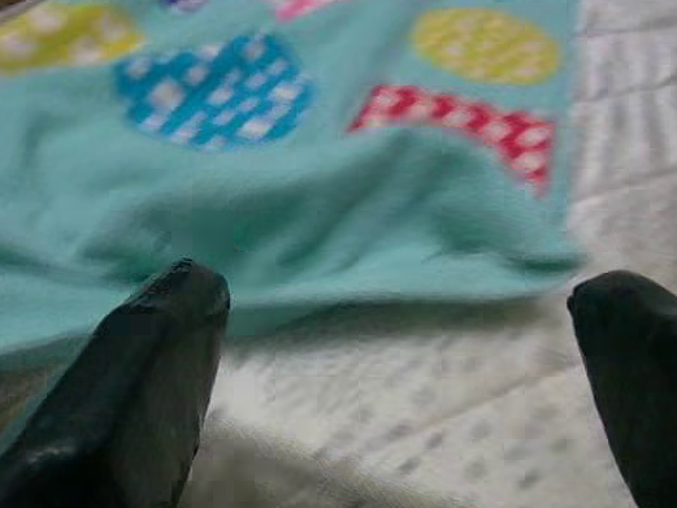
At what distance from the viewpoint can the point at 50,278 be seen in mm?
248

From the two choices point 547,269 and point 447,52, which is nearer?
point 547,269

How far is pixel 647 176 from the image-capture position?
14.87 inches

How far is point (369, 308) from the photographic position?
26.7 cm

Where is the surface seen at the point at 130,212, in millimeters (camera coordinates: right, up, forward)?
(-93, 19, 240)

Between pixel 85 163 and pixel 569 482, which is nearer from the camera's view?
pixel 569 482

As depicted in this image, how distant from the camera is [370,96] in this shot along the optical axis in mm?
398

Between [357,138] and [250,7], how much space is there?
275 mm

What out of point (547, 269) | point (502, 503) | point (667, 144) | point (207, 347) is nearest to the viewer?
point (207, 347)

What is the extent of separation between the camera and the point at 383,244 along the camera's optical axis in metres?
0.272

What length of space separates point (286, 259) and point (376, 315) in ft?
0.175

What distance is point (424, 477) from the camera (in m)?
0.214

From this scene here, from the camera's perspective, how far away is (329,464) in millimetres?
215

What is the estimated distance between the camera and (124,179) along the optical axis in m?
0.305

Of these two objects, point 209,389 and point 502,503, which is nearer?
point 209,389

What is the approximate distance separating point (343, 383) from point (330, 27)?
33.4 centimetres

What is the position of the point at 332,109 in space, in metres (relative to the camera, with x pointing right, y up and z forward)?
(-0.004, 0.103, 0.379)

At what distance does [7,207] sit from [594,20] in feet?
1.877

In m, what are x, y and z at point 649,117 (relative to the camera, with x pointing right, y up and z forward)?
(0.261, 0.115, 0.433)

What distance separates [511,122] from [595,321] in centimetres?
33.6

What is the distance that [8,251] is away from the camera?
0.834ft

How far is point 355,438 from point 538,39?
435 millimetres

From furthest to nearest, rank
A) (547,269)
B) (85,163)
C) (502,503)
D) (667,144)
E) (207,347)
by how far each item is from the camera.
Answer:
(667,144) > (85,163) > (547,269) > (502,503) > (207,347)
